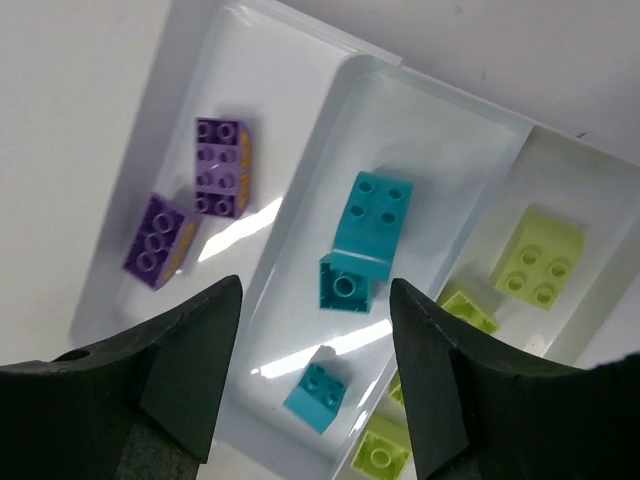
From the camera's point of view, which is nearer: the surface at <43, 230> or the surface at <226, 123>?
the surface at <226, 123>
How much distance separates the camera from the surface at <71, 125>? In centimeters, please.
approx. 29.5 cm
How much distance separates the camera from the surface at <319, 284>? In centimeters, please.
approx. 26.4 cm
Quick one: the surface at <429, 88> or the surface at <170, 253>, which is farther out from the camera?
the surface at <170, 253>
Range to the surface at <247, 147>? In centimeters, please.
approx. 25.4 cm
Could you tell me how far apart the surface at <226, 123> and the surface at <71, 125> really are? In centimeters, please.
approx. 14.4 cm
